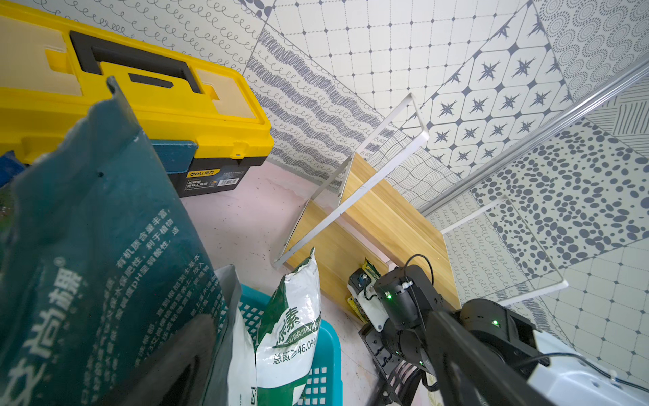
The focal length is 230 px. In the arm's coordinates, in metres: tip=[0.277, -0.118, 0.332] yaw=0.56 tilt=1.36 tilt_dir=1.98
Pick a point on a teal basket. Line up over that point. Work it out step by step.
Teal basket: pixel (323, 391)
Going straight down, the gripper lands at: (213, 391)
Error right in the image ≈ 0.165 m
Error up in the image ≈ 0.028 m
Image right, in the arm's axes = (cos(yaw), sin(yaw)) = (cos(0.56), sin(0.56)) = (0.847, 0.531)
Image up, in the arm's axes = (-sin(yaw), cos(yaw)) = (-0.531, 0.847)
Move = error right · image right + error up · image up = 0.165 · (0.847, 0.531) + 0.028 · (-0.531, 0.847) = (0.125, 0.111) m
New position = tip + move = (0.277, -0.118) + (0.125, 0.111) = (0.402, -0.007) m
Length of the move = √(0.125² + 0.111²) = 0.167 m
Lined up before the move (within 0.02 m)? 0.167 ≥ 0.02, so no
